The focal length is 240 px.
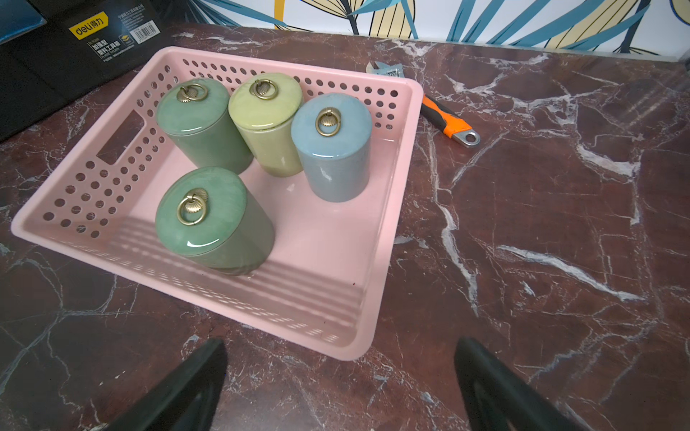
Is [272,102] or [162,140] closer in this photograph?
[272,102]

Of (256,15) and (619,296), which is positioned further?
(256,15)

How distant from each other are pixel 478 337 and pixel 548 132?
0.268 metres

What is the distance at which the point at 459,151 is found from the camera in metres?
0.316

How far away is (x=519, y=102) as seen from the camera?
343 mm

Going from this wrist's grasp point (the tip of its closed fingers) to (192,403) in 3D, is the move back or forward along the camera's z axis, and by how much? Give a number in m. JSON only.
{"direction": "back", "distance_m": 0.018}

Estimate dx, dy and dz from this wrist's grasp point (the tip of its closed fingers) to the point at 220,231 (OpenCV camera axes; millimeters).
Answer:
(-97, -36, 103)

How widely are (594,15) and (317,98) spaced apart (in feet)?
1.500

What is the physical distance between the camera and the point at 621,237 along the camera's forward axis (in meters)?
0.257

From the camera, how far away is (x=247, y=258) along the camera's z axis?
242mm

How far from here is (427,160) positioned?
1.032 ft

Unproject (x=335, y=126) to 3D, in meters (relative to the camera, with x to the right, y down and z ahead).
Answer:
(-0.003, -0.074, 0.224)

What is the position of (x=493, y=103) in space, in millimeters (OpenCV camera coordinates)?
(221, -144, 345)

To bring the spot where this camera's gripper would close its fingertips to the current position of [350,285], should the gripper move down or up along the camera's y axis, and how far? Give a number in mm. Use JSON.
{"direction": "down", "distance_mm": 22}

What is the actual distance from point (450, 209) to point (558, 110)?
21.8 cm

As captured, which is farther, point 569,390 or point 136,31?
point 136,31

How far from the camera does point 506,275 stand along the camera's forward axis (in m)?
0.250

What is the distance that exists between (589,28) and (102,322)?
0.760 m

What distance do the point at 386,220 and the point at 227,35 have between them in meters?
0.495

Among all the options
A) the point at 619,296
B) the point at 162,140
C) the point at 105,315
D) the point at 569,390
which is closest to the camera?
the point at 569,390

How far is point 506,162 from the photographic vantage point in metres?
0.304

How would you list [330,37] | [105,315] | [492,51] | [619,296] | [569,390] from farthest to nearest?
[330,37] > [492,51] > [105,315] > [619,296] > [569,390]

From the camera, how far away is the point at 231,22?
50.3 centimetres

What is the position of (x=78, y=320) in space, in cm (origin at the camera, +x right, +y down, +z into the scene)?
(-28.6, 11.1, 26.6)

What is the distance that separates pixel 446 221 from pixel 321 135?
168 mm

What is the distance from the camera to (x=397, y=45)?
0.414 metres

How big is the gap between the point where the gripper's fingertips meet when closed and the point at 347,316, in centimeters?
15.6
